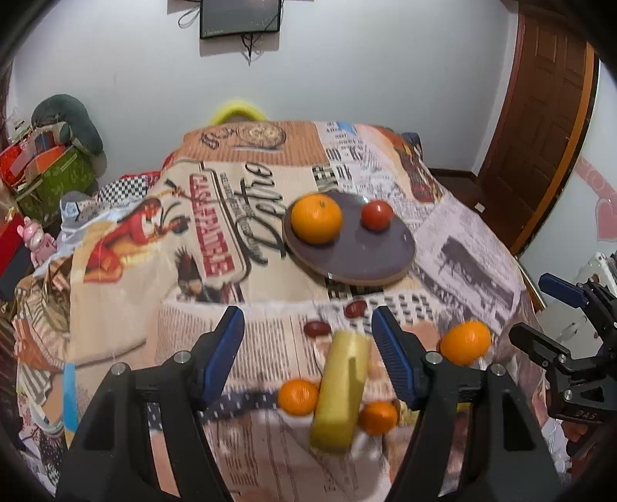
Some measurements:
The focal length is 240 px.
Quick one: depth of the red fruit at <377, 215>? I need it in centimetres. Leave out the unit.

33.3

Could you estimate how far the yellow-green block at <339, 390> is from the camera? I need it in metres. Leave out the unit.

0.160

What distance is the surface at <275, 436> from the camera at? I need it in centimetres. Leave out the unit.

15.1

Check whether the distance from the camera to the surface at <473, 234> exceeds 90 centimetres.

No

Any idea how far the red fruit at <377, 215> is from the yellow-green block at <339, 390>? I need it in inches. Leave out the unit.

9.7

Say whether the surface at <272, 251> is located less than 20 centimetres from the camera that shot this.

No

